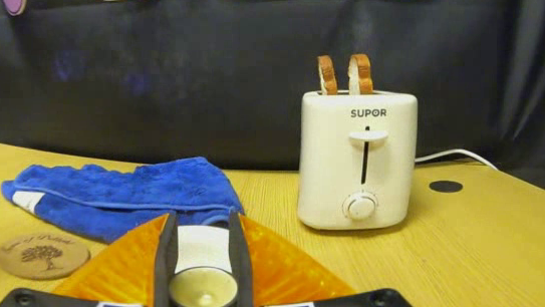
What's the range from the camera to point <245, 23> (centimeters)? 48.9
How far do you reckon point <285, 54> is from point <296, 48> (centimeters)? 2.2
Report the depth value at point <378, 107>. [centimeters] 30.1
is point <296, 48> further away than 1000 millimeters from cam Nope
